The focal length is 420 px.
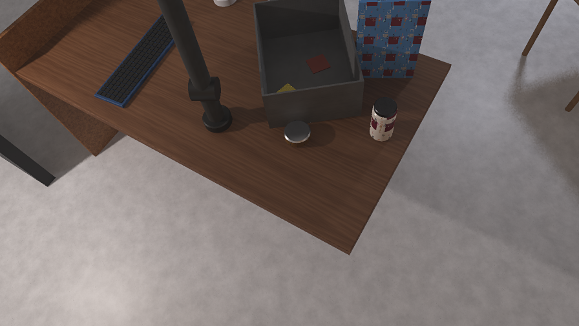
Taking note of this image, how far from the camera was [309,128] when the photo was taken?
1.32 metres

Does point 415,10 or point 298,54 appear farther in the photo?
point 298,54

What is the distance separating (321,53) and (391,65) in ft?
0.88

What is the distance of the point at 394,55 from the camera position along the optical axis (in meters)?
1.33

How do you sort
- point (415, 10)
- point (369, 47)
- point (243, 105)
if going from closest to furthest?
point (415, 10), point (369, 47), point (243, 105)

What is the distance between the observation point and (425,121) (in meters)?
2.08

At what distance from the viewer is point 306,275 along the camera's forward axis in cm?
177.8

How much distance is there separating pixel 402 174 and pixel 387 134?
733mm

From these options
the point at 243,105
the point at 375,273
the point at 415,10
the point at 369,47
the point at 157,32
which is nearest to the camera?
the point at 415,10

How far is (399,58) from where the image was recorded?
52.90 inches

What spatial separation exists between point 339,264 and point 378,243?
0.19 m

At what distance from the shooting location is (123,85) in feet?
4.94

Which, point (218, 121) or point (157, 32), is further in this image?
point (157, 32)

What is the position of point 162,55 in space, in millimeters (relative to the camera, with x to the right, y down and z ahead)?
(-471, -399, 1564)

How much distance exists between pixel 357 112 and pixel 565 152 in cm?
120.2

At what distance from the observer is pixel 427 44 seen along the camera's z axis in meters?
2.32

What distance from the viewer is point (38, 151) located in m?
2.22

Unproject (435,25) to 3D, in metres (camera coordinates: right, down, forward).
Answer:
(0.822, -0.775, 2.382)

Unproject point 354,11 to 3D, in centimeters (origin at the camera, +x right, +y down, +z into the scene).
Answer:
(38.4, -89.1, 249.3)

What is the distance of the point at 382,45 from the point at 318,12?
30.7 centimetres

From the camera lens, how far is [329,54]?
150.2cm

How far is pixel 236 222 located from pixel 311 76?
797 millimetres

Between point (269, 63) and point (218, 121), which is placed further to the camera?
point (269, 63)
